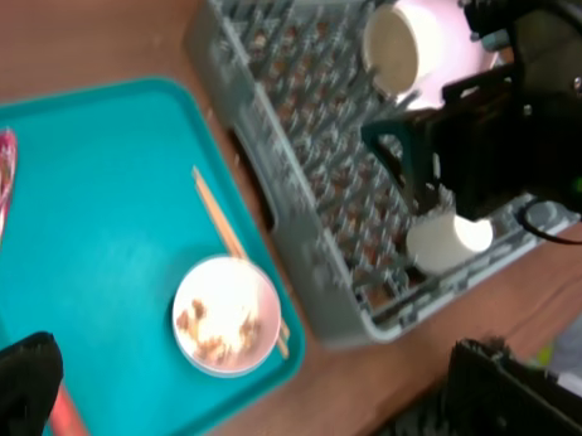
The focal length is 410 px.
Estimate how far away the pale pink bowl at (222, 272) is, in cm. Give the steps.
Physical size ~ 11.8 cm
Edge pixels: (173, 316), (280, 316)
Apparent size = 280 - 173 = 107 px
Distance = focal length * physical size / apparent size = 410 * 11.8 / 107 = 45.2 cm
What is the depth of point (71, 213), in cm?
45.3
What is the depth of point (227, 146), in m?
0.56
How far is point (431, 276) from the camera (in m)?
0.58
